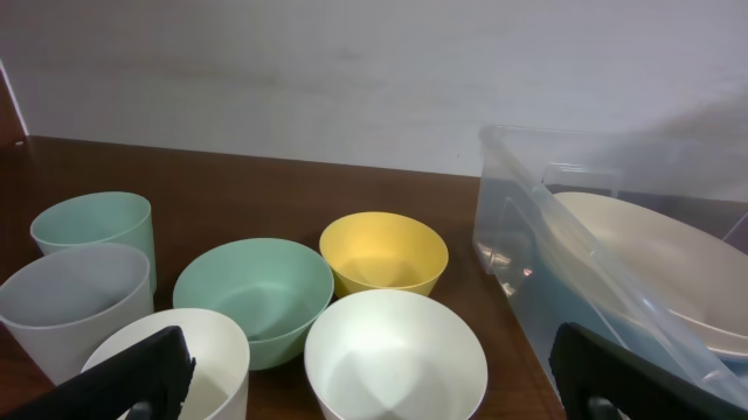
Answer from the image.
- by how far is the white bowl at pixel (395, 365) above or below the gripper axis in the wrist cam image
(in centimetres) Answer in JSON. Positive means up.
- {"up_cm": -16.0}
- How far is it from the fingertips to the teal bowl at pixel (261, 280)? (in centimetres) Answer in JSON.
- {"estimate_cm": 27.5}
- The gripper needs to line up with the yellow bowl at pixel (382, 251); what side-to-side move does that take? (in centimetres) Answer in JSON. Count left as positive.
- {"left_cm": -0.8}
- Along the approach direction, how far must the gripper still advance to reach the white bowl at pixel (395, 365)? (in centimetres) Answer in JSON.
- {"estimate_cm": 13.6}
